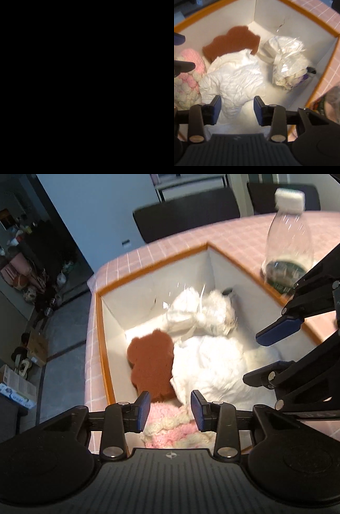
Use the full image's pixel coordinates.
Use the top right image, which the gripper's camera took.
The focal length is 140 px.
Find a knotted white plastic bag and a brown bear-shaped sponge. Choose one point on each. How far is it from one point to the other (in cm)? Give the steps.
Knotted white plastic bag: at (286, 59), depth ≈ 24.9 cm
Brown bear-shaped sponge: at (232, 42), depth ≈ 29.2 cm
Offset in the image plane ≈ 10.9 cm
Depth offset = 29.2 − 24.9 = 4.3 cm
Total distance = √(offset in the image plane² + depth offset²) = √(10.9² + 4.3²) = 11.7 cm
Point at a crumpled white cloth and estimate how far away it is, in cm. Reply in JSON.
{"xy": [234, 78], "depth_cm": 20.9}
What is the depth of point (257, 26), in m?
0.374
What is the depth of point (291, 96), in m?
0.264
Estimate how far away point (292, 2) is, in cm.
26.2
